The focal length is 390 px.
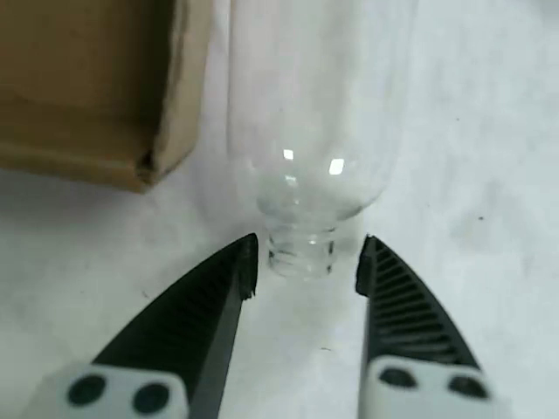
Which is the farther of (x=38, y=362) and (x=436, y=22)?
(x=38, y=362)

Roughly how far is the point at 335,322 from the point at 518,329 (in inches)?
2.74

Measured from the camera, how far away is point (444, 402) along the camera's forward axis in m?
0.07

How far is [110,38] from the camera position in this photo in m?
0.13

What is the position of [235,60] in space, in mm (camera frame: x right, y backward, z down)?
(-17, -126, -48)

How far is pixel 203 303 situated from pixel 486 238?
0.10 m

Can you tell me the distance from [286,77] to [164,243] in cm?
7.1

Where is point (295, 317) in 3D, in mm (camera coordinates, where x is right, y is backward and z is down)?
(3, -148, 40)

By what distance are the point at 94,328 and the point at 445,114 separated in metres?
0.15

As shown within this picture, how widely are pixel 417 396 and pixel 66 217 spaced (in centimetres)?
12.6

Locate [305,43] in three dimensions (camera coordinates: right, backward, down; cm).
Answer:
(0.5, -12.3, -5.2)

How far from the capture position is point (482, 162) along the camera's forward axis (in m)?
0.14

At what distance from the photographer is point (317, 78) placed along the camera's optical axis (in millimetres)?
125

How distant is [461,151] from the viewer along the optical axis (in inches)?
5.26

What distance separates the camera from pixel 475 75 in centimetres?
12.8

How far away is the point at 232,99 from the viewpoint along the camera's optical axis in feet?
0.42

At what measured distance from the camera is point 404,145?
0.13m

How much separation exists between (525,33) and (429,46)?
0.03 metres

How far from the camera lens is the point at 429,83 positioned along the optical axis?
0.13 metres
